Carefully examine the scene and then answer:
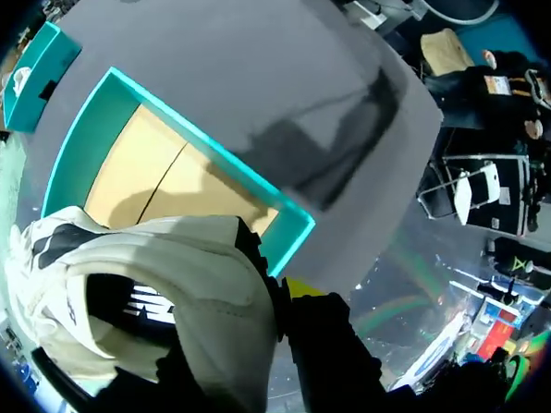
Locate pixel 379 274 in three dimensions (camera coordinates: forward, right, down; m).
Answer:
(1.384, 0.857, 0.565)

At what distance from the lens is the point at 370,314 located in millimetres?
1435

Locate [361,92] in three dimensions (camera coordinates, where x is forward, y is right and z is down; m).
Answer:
(0.379, 0.207, -0.273)

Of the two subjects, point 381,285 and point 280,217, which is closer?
point 280,217

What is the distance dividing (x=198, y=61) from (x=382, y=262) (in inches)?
65.59

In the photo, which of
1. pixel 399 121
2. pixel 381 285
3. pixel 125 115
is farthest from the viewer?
pixel 381 285

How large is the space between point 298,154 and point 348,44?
0.358 meters

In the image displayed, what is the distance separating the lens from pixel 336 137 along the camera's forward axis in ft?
1.241

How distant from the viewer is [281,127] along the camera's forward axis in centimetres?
35.2

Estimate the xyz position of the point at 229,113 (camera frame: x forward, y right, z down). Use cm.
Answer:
(32.9, -8.5, -17.4)

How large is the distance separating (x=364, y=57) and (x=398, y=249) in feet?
5.003

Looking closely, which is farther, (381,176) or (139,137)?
(381,176)

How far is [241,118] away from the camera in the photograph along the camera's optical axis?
33.5cm

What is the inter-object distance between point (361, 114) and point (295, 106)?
16.4cm

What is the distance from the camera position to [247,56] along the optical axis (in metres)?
0.319

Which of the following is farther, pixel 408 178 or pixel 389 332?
pixel 389 332

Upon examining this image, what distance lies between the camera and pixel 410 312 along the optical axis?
1617mm

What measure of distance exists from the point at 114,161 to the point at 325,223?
17.95 inches

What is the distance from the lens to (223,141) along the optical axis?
33.4 centimetres

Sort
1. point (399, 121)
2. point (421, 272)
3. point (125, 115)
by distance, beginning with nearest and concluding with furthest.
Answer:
point (125, 115)
point (399, 121)
point (421, 272)

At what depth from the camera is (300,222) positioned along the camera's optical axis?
258mm

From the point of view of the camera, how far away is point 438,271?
1651 millimetres

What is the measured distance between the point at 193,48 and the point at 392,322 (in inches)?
98.08
